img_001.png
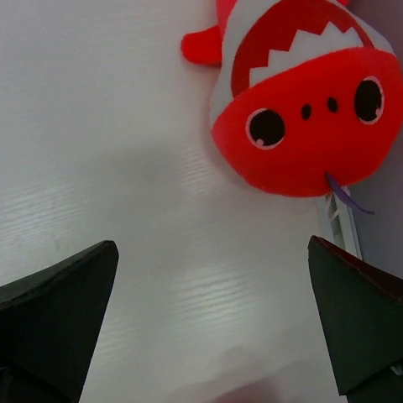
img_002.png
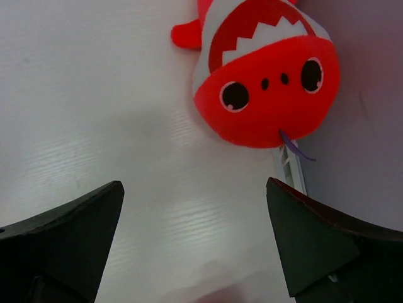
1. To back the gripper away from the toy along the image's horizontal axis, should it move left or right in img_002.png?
Left.
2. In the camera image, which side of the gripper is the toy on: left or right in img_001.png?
Right.
